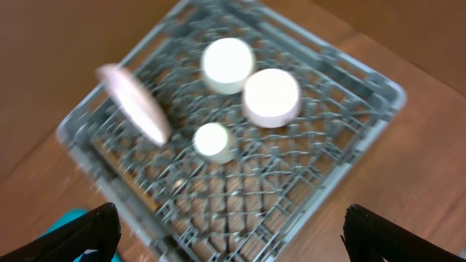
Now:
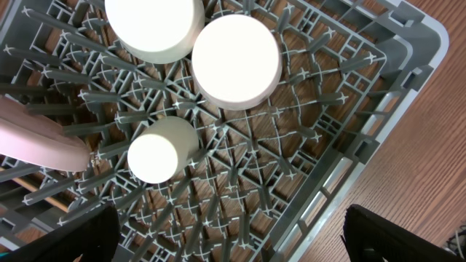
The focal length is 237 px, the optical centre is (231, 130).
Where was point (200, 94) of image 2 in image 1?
[244, 118]
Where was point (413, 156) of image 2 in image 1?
[402, 187]
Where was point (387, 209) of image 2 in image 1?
hidden
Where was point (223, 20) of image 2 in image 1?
[267, 71]
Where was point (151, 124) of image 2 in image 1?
hidden
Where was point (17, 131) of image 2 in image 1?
[151, 99]
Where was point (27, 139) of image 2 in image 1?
[154, 104]
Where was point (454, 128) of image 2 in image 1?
[434, 170]
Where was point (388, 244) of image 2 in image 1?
on the gripper
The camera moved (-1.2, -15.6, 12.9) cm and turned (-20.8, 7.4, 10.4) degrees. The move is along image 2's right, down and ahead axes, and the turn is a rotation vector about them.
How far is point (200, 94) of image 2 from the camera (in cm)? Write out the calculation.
In image 1: (244, 118)
Lens distortion: small
With the camera's turn undone = (244, 118) rotated by (20.8, -7.4, -10.4) degrees = (202, 27)
Parallax in y = 27 − 94 = -67 px
Pixels from centre = 27 − 130 = -103 px
Depth = (focal length × move down − pixels from centre × move ahead) ÷ parallax = (237 × (-15.6) − (-103) × 12.9) ÷ (-67) = (-3697.2 − (-1328.7)) ÷ (-67) = -2368.5 ÷ (-67) = 35.4 cm
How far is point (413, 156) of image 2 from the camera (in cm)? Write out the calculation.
In image 1: (402, 187)
Lens distortion: small
With the camera's turn undone = (402, 187) rotated by (20.8, -7.4, -10.4) degrees = (359, 72)
Parallax in y = 72 − 156 = -84 px
Pixels from centre = 72 − 130 = -58 px
Depth = (focal length × move down − pixels from centre × move ahead) ÷ parallax = (237 × (-15.6) − (-58) × 12.9) ÷ (-84) = (-3697.2 − (-748.2)) ÷ (-84) = -2949 ÷ (-84) = 35.1 cm
